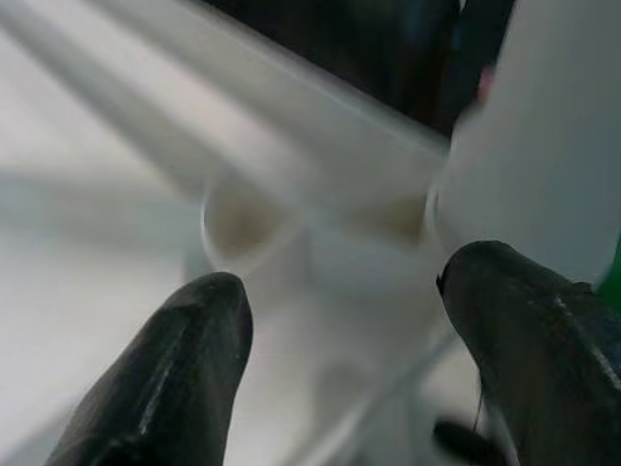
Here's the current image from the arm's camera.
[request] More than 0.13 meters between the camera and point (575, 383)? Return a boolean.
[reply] false
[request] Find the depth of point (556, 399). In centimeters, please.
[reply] Somewhere near 6.5 centimeters.
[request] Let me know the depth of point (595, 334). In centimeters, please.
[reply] It's 6.5 centimeters away.
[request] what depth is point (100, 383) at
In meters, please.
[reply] Close to 0.065 meters.
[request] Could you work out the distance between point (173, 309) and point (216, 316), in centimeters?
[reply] roughly 0.6 centimeters
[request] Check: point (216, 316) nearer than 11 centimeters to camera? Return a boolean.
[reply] true
